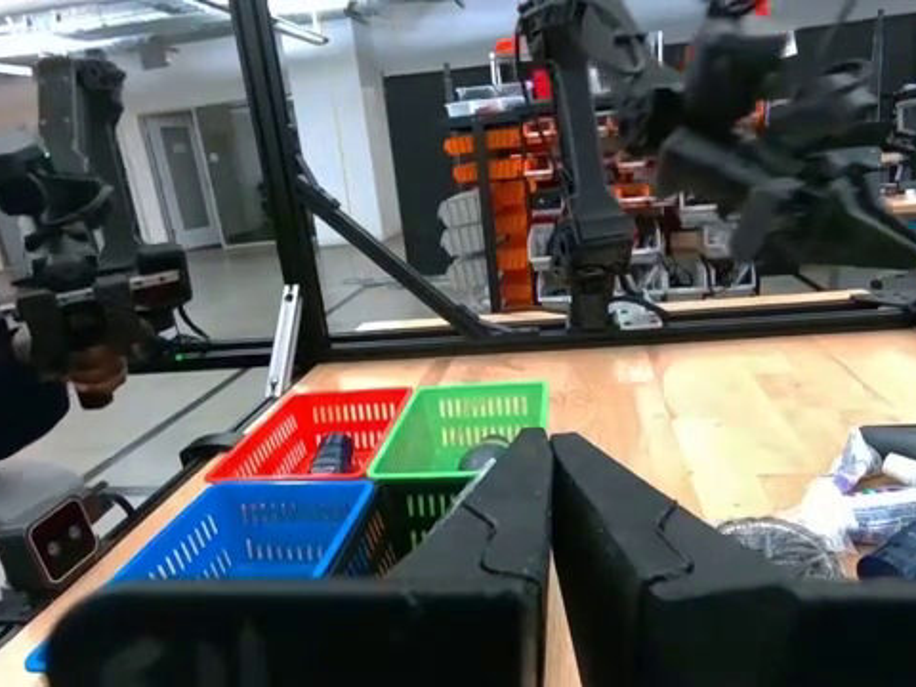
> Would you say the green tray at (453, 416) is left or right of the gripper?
For the green tray at (453, 416), it's left.
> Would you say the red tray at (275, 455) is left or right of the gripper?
For the red tray at (275, 455), it's left.
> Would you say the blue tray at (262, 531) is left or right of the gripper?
For the blue tray at (262, 531), it's left.
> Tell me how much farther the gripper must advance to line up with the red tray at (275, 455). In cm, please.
It's 34.1 cm.
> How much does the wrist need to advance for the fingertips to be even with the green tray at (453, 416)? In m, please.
Looks like 0.373 m.
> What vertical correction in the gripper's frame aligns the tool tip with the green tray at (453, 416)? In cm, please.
The gripper should go 18.6 cm down.
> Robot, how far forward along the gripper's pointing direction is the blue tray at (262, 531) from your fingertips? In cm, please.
23.7 cm.
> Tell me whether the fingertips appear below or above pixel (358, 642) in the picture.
The fingertips appear above pixel (358, 642) in the picture.
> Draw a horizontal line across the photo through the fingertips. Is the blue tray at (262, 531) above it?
No.
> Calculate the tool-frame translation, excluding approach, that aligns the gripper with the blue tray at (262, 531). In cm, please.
It's 15.7 cm left and 20.0 cm down in the gripper's frame.
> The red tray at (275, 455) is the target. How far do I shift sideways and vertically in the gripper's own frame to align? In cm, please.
To center the red tray at (275, 455) on the tool axis, the gripper moves 18.2 cm left and 20.4 cm down.
